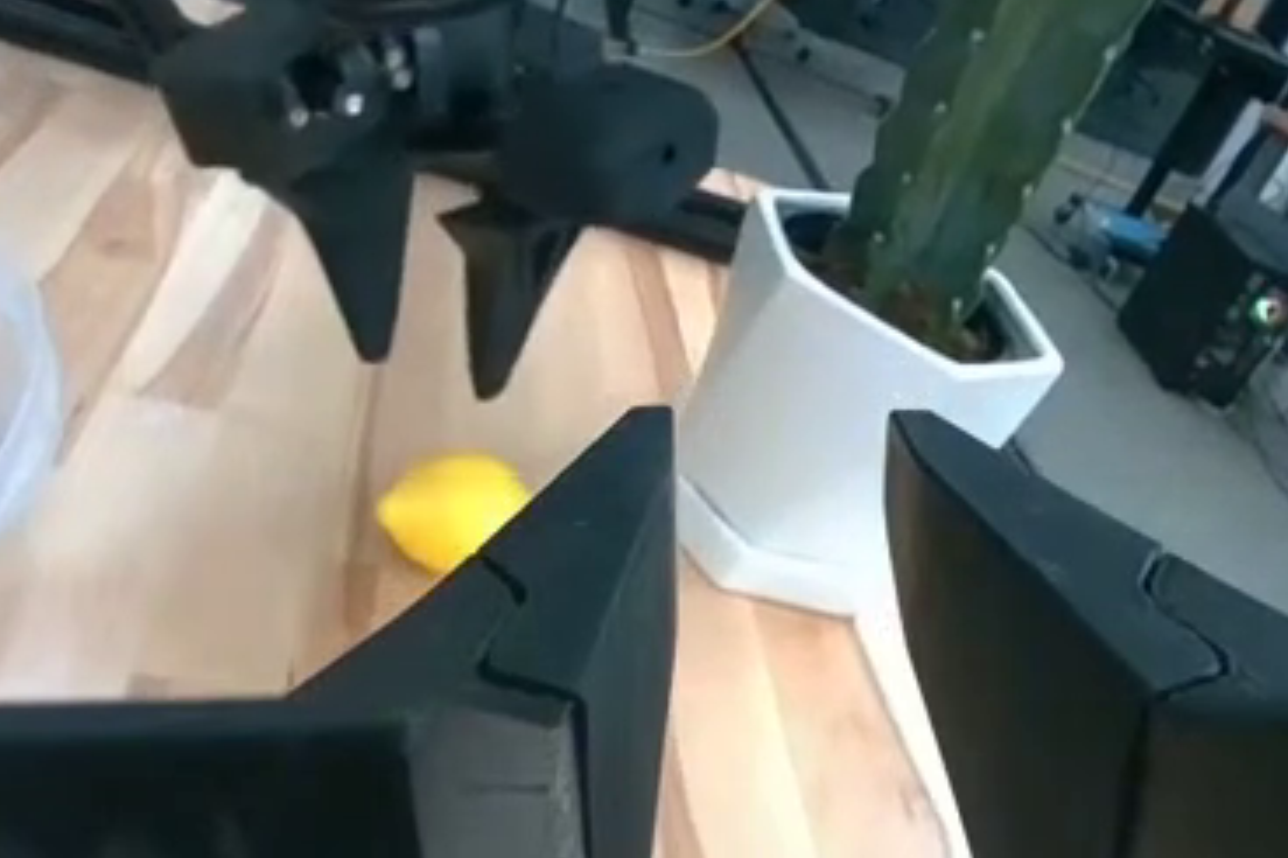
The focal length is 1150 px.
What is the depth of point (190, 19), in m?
0.686
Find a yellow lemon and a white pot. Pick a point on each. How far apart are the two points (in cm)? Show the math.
Yellow lemon: pixel (453, 499), depth ≈ 39.1 cm
White pot: pixel (803, 383), depth ≈ 44.1 cm
Offset across the image ≈ 12.9 cm
Depth offset = 44.1 − 39.1 = 5.0 cm
Total distance = √(offset across the image² + depth offset²) = √(12.9² + 5.0²) = 13.8 cm
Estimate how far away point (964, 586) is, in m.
0.087
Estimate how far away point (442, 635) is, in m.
0.063
